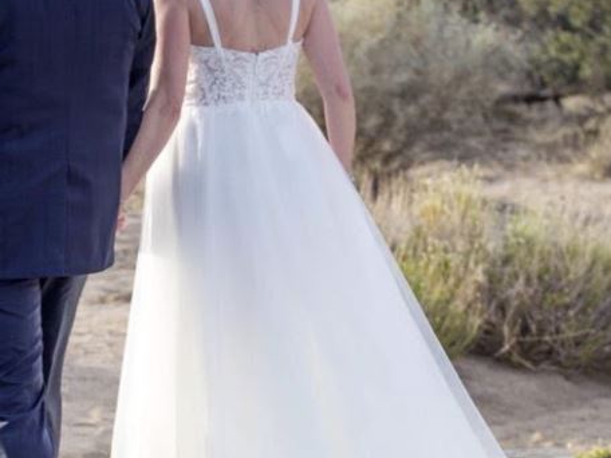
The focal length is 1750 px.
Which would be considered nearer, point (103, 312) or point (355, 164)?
point (103, 312)

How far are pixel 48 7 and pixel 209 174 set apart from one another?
36.4 inches

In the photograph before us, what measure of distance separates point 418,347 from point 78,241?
3.97ft

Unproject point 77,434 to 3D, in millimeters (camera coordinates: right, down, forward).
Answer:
(-952, 858, 7249)

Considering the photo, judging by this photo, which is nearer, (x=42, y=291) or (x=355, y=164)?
(x=42, y=291)

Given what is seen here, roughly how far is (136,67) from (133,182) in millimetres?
316

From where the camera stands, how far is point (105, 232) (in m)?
4.38

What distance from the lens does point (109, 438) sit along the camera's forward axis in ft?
23.8

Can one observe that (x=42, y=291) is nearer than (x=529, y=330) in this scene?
Yes

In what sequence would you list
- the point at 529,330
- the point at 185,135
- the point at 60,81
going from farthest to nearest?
the point at 529,330 > the point at 185,135 > the point at 60,81

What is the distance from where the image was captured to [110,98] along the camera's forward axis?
433cm

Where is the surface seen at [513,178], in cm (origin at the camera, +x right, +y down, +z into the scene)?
(158, -38, 1346)

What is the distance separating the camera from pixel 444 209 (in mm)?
9127

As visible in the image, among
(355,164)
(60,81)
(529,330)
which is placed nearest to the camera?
(60,81)

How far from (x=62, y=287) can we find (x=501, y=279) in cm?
470

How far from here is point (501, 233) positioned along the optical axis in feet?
31.1

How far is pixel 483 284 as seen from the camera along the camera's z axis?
875 centimetres

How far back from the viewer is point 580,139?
48.3 feet

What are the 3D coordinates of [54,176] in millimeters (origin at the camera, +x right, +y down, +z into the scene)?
(-609, -128, 4205)

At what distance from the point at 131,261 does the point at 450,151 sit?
11.6ft

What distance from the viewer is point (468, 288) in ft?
28.1

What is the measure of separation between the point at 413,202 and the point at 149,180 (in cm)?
515

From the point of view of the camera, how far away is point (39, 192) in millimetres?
4191
